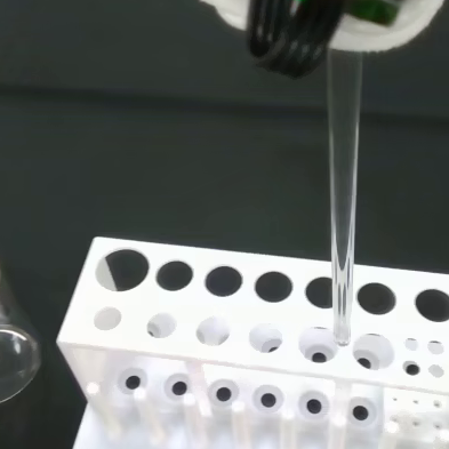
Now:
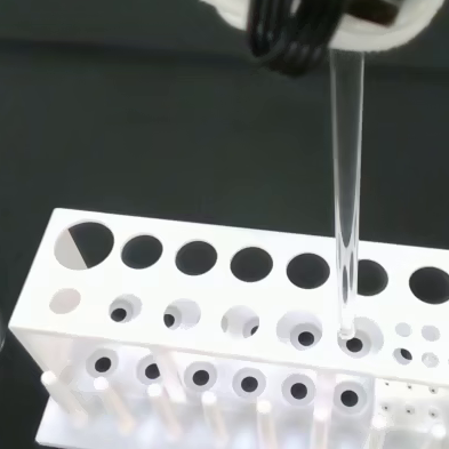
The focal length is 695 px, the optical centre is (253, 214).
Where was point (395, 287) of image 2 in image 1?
[403, 307]
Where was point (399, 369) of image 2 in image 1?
[408, 379]
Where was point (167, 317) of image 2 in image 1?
[199, 333]
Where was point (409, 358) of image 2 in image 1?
[417, 369]
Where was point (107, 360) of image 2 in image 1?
[137, 378]
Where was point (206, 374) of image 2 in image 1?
[228, 391]
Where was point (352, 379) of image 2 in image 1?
[363, 394]
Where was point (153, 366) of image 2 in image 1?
[180, 383]
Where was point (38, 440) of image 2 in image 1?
out of view
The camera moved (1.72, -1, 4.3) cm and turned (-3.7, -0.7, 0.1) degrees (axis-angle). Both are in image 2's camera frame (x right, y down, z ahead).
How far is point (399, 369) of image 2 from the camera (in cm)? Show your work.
In image 1: (408, 379)
Lens distortion: small
Without the rotation = (408, 379) rotated by (3.7, 0.7, -0.1) degrees = (415, 332)
Shift in y = 332 - 369 = -37 px
Pixels from centre = 332 - 214 = 118 px
Depth = (focal length * move down - pixels from centre * move ahead) / shift = (695 * (-1) - 118 * 4.3) / (-37) = (-695 - 507.4) / (-37) = -1202.4 / (-37) = 32.5 cm
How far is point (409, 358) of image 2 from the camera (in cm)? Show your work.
In image 1: (417, 369)
Lens distortion: small
Without the rotation = (417, 369) rotated by (3.7, 0.7, -0.1) degrees = (424, 323)
Shift in y = 323 - 358 = -35 px
Pixels from centre = 323 - 214 = 109 px
Depth = (focal length * move down - pixels from centre * move ahead) / shift = (695 * (-1) - 109 * 4.3) / (-35) = (-695 - 468.7) / (-35) = -1163.7 / (-35) = 33.2 cm
